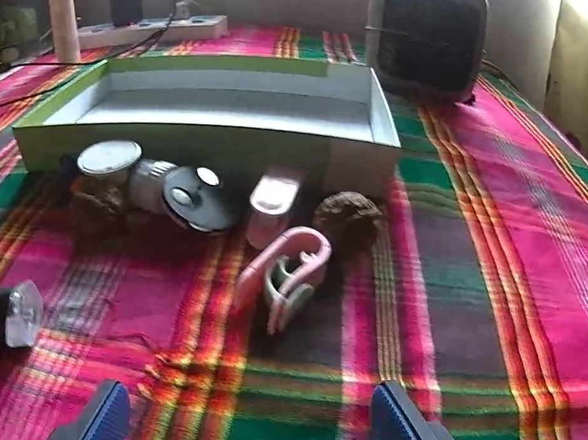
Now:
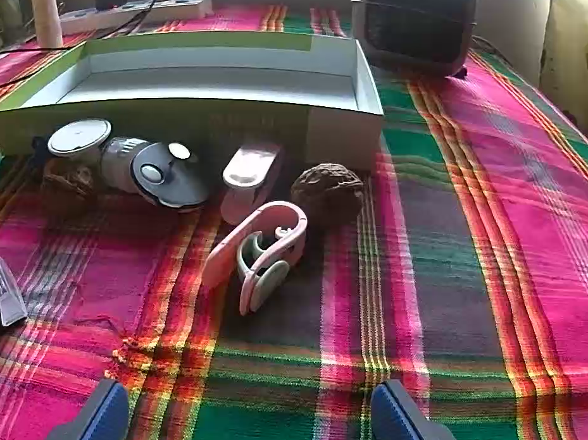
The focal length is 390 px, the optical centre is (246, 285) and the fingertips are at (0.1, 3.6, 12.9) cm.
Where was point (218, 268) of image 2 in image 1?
[247, 290]
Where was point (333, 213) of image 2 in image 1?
[352, 240]
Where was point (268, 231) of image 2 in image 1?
[293, 256]
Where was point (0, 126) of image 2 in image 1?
[26, 141]
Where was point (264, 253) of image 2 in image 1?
[291, 277]
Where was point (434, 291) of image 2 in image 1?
[445, 314]
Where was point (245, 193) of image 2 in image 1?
[269, 218]
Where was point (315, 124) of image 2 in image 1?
[336, 156]
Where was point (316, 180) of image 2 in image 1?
[338, 209]
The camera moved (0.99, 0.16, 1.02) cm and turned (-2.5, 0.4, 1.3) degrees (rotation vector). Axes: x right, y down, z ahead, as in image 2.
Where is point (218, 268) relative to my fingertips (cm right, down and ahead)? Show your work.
In image 1: (247, 290)
Lens distortion: small
Without the rotation = (247, 290) rotated by (2.5, -0.4, -1.3) degrees = (244, 273)
Shift in x = 244 − 218 = 26 px
Pixels from centre = 244 − 246 = -2 px
Depth = (focal length × move right − pixels from centre × move ahead) ÷ shift = (390 × 0.99 − (-2) × 1.02) ÷ 26 = (386.1 − (-2.04)) ÷ 26 = 388.14 ÷ 26 = 14.9 cm
Right of the camera = (x − centre x) × depth ÷ focal length = (218 − 246) × 14.9 ÷ 390 = -1.1 cm
Down from the camera = (y − centre y) × depth ÷ focal length = (268 − 285) × 14.9 ÷ 390 = -0.6 cm
From the fingertips = (right, down, depth) − fingertips = (-1.1, -0.6, 14.9) − (0.1, 3.6, 12.9) = (-1.2, -4.2, 2.0) cm
Between the fingers? no
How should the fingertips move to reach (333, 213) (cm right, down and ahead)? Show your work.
In image 1: (352, 240)
Lens distortion: too large to triangulate
Depth ≈ 15.8 cm
Right of the camera = (x − centre x) × depth ÷ focal length = (333 − 246) × 15.8 ÷ 390 = 3.5 cm
Down from the camera = (y − centre y) × depth ÷ focal length = (213 − 285) × 15.8 ÷ 390 = -2.9 cm
From the fingertips = (right, down, depth) − fingertips = (3.5, -2.9, 15.8) − (0.1, 3.6, 12.9) = (3.4, -6.5, 2.9) cm
Between the fingers? no
